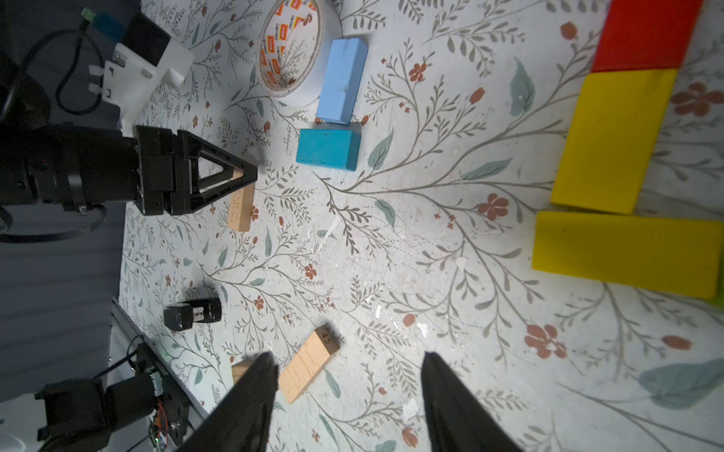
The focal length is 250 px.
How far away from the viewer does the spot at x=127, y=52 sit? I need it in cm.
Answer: Approximately 21.1 centimetres
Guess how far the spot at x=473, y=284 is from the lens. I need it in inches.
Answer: Approximately 6.6 inches
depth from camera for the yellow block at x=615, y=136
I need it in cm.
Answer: Approximately 12.0 centimetres
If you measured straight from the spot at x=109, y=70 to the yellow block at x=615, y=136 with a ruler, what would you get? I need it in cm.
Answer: Approximately 35.8 centimetres
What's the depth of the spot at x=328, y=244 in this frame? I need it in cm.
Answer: Approximately 23.9 centimetres
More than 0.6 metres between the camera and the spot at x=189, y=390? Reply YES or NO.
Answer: NO
